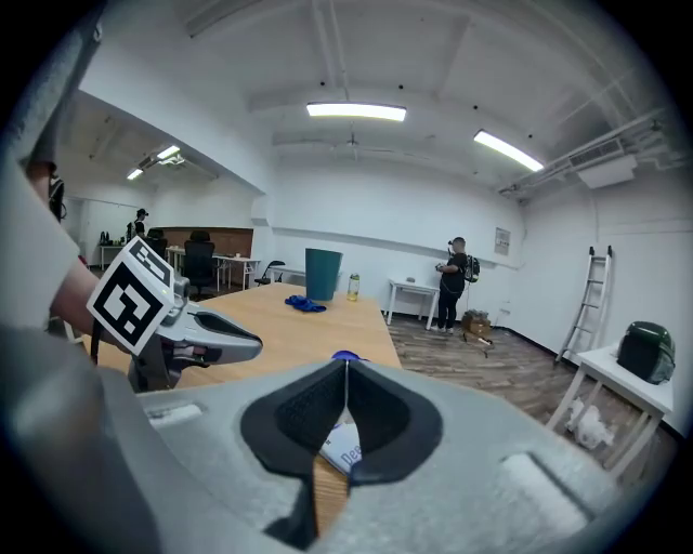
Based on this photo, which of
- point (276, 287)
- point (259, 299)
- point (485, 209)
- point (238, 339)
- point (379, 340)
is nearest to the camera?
point (238, 339)

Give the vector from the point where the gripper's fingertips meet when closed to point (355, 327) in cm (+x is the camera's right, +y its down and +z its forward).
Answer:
(3.2, 13.9, 50.4)

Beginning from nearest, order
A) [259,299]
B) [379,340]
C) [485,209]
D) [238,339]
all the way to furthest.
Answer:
1. [238,339]
2. [379,340]
3. [259,299]
4. [485,209]

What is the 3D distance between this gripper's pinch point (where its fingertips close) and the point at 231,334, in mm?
144

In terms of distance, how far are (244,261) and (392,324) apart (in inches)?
113.79

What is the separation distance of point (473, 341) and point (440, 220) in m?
2.25

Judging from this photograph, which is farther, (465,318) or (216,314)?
(465,318)

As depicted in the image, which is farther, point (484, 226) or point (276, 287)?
point (484, 226)

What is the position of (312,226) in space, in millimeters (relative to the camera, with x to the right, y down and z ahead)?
(-703, -974, 3004)

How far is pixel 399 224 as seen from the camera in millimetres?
2873

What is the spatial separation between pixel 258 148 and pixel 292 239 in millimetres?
1822

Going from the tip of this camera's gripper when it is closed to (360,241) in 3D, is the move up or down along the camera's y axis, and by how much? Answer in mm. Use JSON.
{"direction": "up", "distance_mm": 721}

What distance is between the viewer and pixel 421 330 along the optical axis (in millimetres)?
2518

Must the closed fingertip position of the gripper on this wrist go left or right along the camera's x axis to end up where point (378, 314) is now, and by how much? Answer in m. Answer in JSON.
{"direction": "right", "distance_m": 0.156}

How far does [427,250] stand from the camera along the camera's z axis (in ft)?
9.55

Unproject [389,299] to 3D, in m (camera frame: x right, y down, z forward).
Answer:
(0.774, 0.420, 3.081)

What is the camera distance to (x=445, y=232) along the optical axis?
9.217 feet

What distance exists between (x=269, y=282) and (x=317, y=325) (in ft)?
8.07

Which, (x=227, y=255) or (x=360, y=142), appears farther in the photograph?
(x=227, y=255)

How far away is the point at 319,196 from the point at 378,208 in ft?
3.74

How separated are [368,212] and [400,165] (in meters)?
1.18

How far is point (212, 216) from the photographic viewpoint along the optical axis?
306.4 cm

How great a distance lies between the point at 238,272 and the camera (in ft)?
10.27

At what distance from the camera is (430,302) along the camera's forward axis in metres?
2.99

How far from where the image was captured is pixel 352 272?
10.131 feet

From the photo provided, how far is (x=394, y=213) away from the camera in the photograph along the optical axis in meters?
2.85

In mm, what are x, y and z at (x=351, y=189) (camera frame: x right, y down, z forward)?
(42, -1656, 2860)
